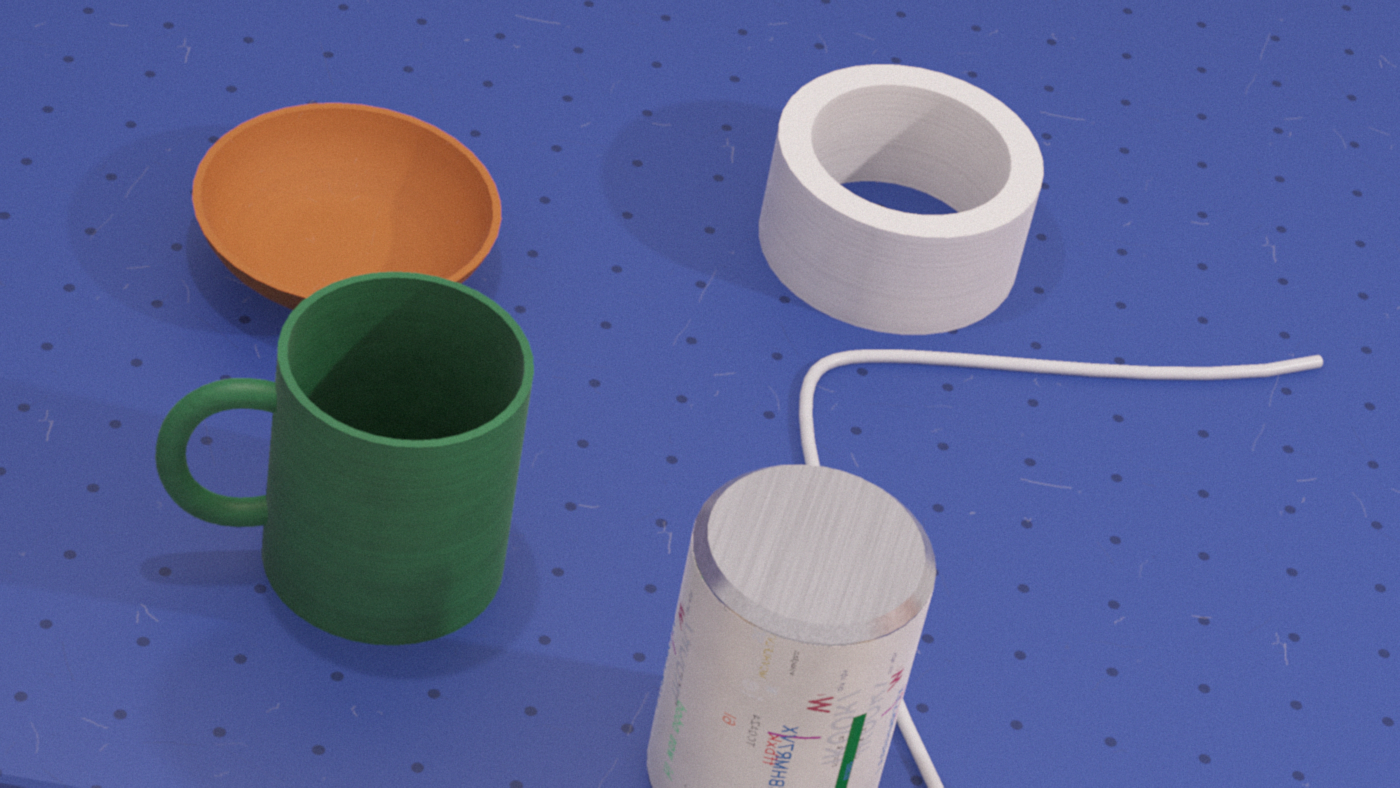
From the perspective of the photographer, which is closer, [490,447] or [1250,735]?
[490,447]

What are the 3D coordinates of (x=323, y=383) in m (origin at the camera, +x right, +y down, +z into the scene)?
(-0.124, -0.003, 1.111)

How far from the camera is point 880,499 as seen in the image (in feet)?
3.356

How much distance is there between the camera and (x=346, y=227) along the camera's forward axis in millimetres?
1239

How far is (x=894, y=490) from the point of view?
118.6 cm

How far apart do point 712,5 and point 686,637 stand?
0.431 metres

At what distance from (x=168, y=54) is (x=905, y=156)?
28.8 centimetres

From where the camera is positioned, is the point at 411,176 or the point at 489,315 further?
the point at 411,176

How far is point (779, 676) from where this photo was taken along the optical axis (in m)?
0.993

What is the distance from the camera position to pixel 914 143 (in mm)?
1296

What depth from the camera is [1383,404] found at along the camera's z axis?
1258 millimetres

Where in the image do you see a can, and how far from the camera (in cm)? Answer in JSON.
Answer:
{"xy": [791, 634], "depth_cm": 98.1}

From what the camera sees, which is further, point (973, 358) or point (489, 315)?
point (973, 358)

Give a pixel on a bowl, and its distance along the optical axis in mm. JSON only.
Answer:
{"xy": [342, 199], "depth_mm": 1250}

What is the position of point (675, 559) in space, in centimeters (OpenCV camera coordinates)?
(-0.8, 5.6, 114.6)

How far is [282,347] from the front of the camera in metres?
1.060

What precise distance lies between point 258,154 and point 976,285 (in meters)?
0.269

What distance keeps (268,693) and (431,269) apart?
21.0 centimetres

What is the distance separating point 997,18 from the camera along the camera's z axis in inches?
55.10
